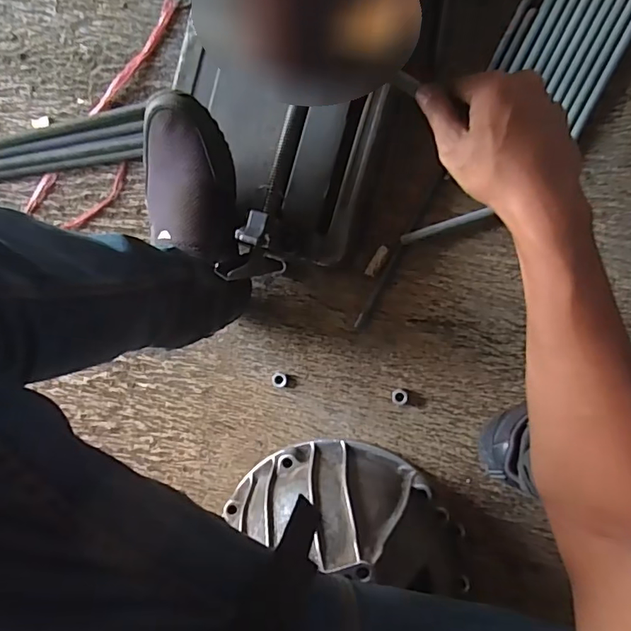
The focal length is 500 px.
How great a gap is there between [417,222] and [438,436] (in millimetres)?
272

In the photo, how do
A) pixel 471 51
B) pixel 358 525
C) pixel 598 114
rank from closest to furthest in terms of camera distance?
pixel 358 525 < pixel 598 114 < pixel 471 51

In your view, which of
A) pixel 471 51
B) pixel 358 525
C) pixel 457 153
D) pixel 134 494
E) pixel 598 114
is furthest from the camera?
pixel 471 51

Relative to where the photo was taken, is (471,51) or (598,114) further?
(471,51)

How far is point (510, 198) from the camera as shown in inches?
12.75

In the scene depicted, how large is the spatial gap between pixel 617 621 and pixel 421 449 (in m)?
0.376

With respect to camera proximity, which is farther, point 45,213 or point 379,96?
point 45,213

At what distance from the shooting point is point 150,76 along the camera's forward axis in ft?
2.173

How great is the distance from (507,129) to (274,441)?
484mm

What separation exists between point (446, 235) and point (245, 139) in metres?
0.267

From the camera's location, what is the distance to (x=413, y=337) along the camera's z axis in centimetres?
62.8

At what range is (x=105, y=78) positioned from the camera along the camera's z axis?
671 millimetres

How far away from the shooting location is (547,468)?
0.330 m

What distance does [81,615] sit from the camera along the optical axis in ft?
0.768

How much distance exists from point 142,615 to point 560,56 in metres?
0.674

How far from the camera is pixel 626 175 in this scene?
0.580 m

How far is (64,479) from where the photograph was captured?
0.232 meters

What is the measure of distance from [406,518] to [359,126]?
0.443 m

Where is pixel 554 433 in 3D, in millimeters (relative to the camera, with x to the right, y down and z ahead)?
(156, 77, 323)

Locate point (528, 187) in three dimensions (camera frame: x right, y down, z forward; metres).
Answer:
(0.135, -0.081, 0.315)

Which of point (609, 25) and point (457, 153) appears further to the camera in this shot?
point (609, 25)

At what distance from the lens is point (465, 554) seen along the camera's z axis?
2.001ft

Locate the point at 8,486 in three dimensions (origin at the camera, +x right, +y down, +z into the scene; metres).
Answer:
(-0.130, 0.072, 0.209)
